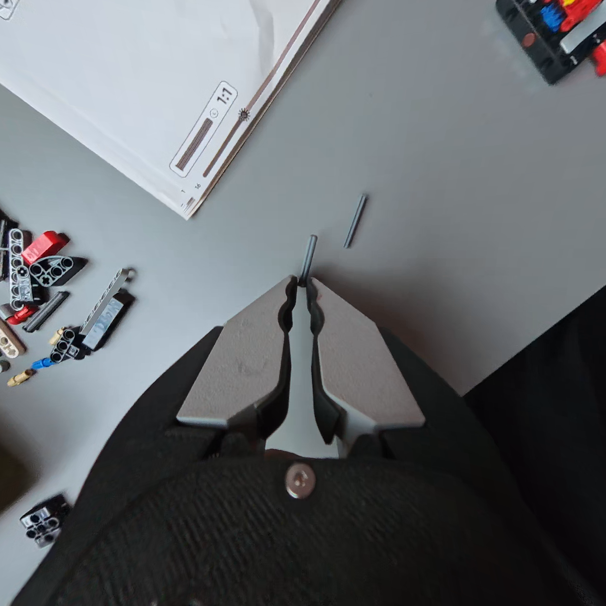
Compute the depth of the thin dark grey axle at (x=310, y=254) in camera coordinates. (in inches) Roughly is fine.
I'd estimate 6 in.
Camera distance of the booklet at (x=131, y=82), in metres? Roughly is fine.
Its depth is about 0.14 m.
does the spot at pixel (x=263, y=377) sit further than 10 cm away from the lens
Nope
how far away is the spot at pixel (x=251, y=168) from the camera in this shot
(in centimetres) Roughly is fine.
About 15 cm from the camera.
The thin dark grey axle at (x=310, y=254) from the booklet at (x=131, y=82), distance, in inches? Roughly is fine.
Approximately 5 in.
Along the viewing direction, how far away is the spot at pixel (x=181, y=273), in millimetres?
155 mm, roughly.
